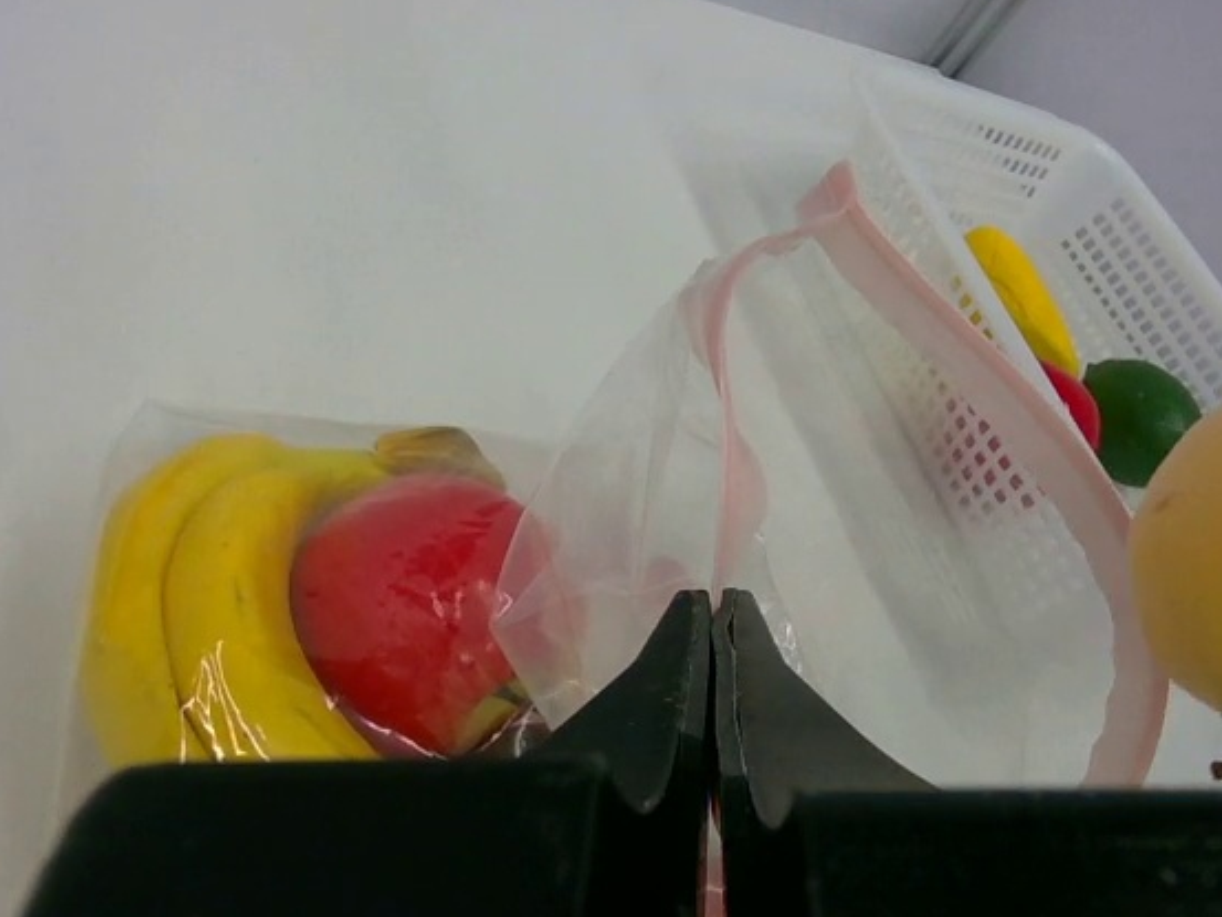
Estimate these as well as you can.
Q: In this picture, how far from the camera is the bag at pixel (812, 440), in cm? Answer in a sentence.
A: The bag at pixel (812, 440) appears at a camera distance of 44.0 cm.
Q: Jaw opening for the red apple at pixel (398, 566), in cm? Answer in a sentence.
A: Measured across, the red apple at pixel (398, 566) comes to 4.9 cm.
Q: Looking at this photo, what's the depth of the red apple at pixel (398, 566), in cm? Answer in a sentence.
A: From the viewpoint of this photo, the red apple at pixel (398, 566) is 22.4 cm away.
